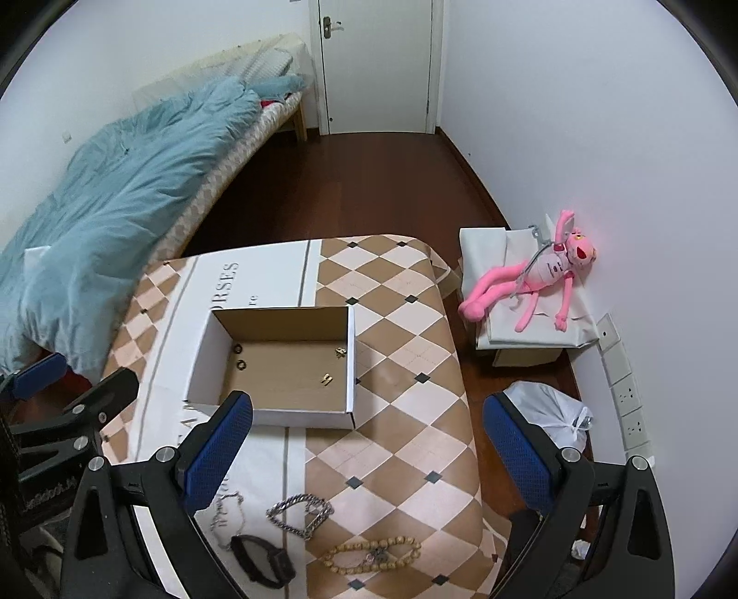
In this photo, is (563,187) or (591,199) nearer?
(591,199)

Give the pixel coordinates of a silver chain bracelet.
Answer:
[300,509]

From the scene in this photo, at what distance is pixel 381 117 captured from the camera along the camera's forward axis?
1829 mm

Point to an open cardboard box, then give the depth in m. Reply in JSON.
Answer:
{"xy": [350, 368], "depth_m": 0.262}

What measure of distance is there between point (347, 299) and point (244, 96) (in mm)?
1271

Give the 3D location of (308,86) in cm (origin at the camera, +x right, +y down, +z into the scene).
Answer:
(-41.2, -162.1, 151.6)

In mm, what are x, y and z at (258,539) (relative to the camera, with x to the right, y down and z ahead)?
(-115, 240, 215)

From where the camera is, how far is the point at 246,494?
0.25 metres

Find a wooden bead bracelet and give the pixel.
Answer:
(371,555)

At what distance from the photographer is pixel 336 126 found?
188.4 cm

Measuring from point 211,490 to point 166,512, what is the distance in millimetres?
27

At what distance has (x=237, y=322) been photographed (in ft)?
1.07

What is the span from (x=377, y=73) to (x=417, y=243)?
1922 millimetres

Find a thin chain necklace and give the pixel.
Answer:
(226, 515)

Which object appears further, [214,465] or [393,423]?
[393,423]

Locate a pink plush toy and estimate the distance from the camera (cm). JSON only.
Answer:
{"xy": [535, 276], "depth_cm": 68.0}

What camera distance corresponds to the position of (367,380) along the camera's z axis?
32.8 centimetres

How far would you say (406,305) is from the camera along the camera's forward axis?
0.39 meters

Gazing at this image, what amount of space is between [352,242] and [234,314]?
0.24 meters

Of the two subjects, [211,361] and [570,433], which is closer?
[211,361]

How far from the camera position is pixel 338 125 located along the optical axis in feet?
6.16

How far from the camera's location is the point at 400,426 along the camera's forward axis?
29.4cm

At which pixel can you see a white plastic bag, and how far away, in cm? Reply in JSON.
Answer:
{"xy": [548, 414], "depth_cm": 54.8}
